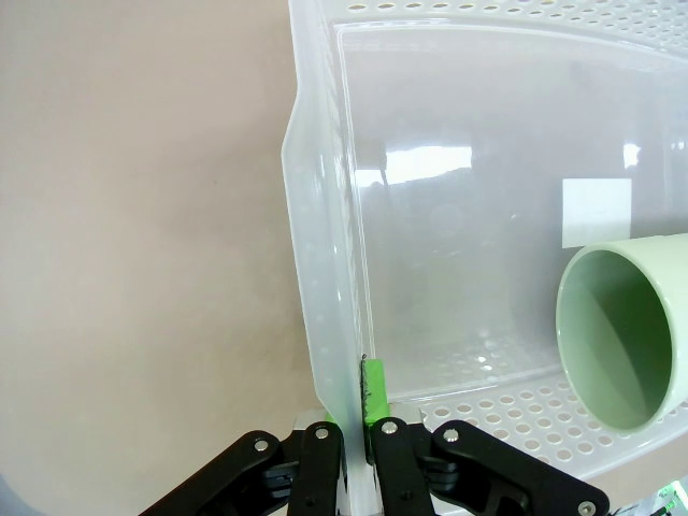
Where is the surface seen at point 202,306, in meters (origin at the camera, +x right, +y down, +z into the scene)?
(-0.078, 0.024, 0.207)

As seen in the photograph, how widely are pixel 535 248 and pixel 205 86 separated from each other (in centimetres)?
19.5

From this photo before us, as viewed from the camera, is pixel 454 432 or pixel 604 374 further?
pixel 604 374

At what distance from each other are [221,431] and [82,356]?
0.368 feet

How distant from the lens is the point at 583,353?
18.4cm

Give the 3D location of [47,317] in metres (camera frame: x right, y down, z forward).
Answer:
(-0.209, 0.038, 0.218)

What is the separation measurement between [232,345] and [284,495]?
128 mm

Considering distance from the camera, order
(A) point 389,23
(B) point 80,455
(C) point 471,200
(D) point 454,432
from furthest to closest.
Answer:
1. (B) point 80,455
2. (C) point 471,200
3. (A) point 389,23
4. (D) point 454,432

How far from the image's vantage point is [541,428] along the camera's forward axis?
0.574ft

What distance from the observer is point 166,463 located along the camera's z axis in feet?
0.795

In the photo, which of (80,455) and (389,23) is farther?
(80,455)

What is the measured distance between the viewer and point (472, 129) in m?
0.178

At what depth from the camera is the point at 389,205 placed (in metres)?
0.190

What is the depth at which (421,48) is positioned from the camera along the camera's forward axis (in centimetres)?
16.5

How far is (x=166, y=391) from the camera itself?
224mm

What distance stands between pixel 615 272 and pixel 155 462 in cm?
33.1

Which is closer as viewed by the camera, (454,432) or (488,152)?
(454,432)

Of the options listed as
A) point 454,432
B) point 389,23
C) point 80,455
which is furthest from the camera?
point 80,455

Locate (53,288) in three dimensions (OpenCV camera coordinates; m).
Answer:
(-0.196, 0.017, 0.212)

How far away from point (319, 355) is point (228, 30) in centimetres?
16.7

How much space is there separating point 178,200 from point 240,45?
0.087 meters

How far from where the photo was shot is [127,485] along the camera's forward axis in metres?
0.254

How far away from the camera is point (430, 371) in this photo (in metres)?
0.213
